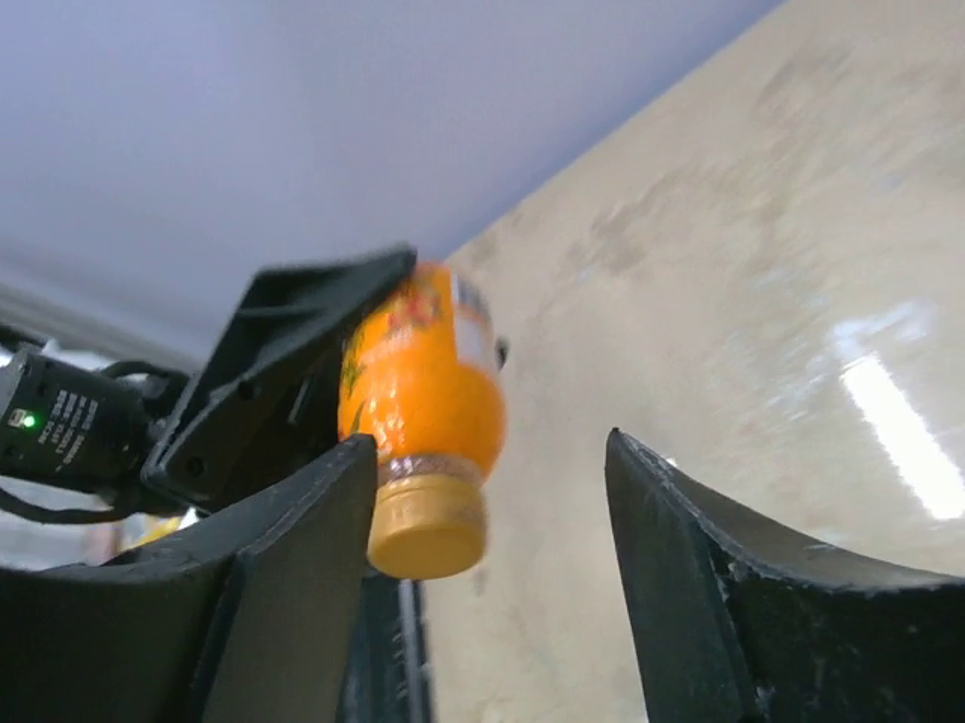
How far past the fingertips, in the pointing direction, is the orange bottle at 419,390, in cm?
4.2 cm.
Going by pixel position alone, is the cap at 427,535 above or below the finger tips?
Below.
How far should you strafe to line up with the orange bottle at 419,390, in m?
Left 0.024 m.
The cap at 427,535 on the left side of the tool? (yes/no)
Yes.
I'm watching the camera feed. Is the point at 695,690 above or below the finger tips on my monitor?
Below.
